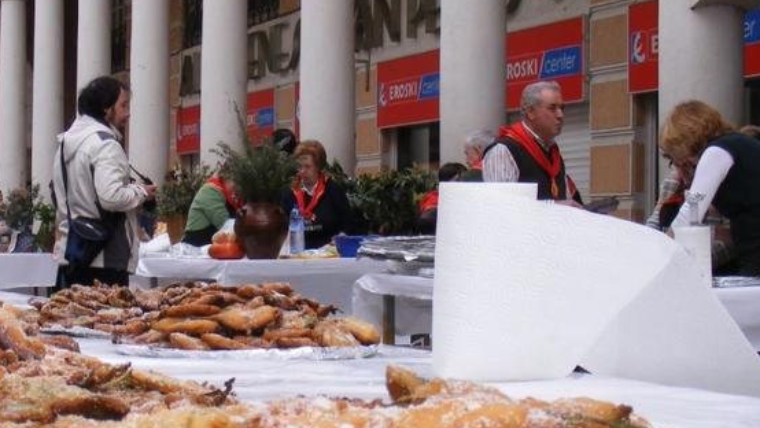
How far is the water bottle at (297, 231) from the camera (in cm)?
791.8
